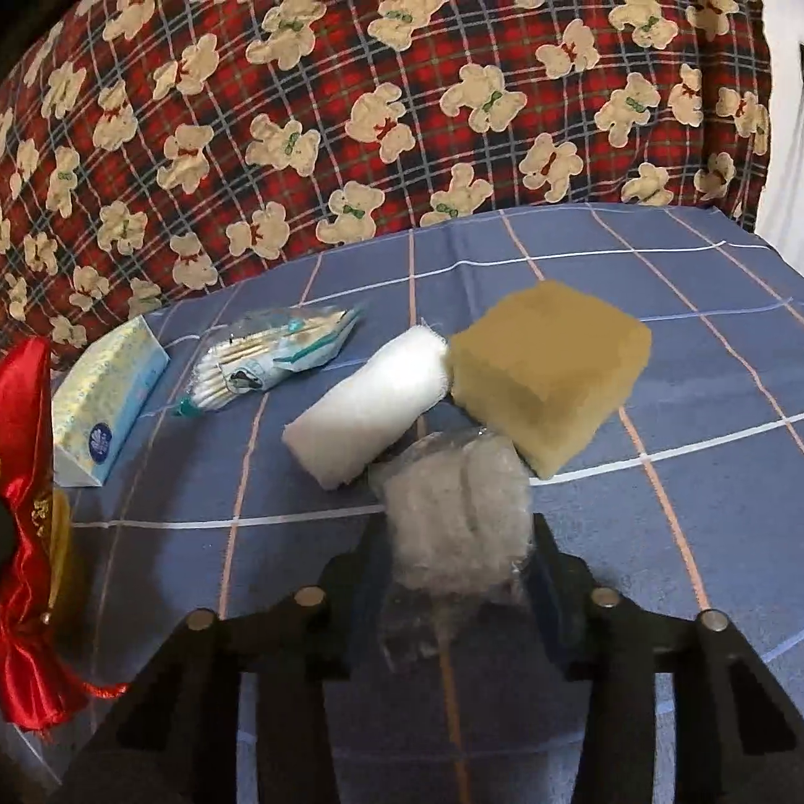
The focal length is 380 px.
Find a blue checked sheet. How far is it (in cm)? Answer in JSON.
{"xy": [759, 347], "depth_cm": 17.0}
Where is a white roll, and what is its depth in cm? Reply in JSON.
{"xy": [367, 406], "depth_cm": 14.4}
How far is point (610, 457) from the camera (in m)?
0.14
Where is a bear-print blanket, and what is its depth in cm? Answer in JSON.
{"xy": [326, 124], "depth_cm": 24.5}
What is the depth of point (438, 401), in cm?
16.6
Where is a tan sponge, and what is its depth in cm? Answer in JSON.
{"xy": [549, 365], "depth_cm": 12.5}
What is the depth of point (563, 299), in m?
0.15
